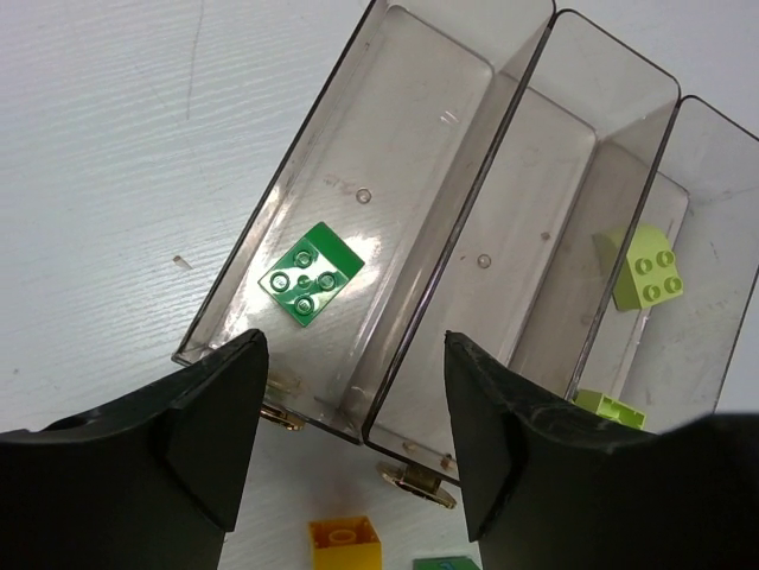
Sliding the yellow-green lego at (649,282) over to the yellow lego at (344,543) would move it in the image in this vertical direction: down.
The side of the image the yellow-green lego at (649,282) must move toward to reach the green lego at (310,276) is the left.
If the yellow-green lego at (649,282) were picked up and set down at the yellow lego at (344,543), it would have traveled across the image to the left.
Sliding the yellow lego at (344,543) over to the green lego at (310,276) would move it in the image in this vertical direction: up.
